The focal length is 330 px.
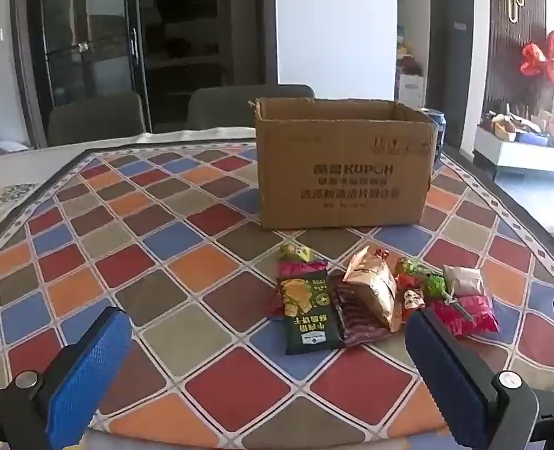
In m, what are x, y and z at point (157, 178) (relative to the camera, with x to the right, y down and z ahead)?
(-0.231, -0.090, 0.612)

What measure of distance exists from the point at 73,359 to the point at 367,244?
38.6 cm

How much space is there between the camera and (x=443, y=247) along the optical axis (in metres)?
0.41

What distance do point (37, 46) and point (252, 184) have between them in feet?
6.17

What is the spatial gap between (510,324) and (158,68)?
219.6 centimetres

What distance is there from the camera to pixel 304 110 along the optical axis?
49.4 cm

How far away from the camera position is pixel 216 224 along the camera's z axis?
470mm

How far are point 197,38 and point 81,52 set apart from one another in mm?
726

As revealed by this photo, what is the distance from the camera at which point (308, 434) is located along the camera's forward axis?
21.2cm

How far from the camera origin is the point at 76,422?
6.3cm

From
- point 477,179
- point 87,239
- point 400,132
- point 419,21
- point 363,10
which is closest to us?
point 400,132

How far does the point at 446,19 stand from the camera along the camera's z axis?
270.8cm

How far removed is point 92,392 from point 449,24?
3851 millimetres

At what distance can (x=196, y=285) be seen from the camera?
14.20 inches

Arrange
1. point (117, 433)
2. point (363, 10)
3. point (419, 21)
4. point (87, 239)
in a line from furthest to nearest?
point (419, 21)
point (363, 10)
point (87, 239)
point (117, 433)

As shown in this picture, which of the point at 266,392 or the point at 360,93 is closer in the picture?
the point at 266,392

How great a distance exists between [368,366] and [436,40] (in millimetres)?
3756

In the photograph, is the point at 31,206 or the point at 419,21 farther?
the point at 419,21

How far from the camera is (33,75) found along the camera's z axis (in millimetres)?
1470

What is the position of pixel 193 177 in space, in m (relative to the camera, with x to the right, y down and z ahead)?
(-0.157, -0.089, 0.608)

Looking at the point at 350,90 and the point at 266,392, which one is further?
the point at 350,90

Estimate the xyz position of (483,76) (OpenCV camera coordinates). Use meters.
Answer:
(1.693, -1.187, 2.127)

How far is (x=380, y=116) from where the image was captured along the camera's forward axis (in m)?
0.50
